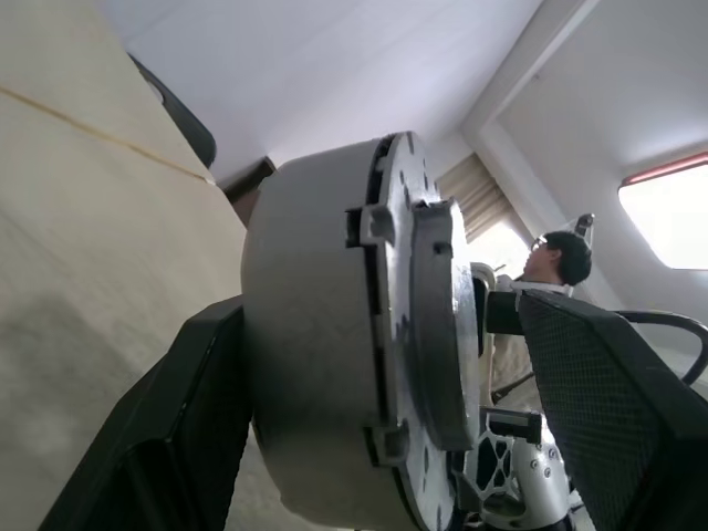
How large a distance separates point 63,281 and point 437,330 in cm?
19.2

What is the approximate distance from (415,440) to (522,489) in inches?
8.30

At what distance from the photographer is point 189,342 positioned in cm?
7.4

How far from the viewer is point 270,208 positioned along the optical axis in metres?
0.088

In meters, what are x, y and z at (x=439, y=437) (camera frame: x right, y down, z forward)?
(0.018, 0.036, 0.091)

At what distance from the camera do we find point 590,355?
7.1cm

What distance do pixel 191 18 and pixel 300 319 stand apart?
101.0 centimetres

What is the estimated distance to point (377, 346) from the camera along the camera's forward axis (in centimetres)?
7.2

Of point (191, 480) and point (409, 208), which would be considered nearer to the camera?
point (191, 480)

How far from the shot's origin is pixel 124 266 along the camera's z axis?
0.260 meters

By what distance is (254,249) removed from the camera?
0.084 metres

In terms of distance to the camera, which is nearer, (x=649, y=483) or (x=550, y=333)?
(x=649, y=483)

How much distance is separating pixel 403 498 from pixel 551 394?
0.119 feet

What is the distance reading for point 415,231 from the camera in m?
0.091

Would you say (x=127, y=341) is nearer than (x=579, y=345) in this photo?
No

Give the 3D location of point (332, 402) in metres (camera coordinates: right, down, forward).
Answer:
(-0.004, 0.023, 0.075)

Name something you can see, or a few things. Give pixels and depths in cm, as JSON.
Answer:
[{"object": "lid", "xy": [427, 343], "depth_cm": 8.3}]

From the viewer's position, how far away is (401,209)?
8.5cm
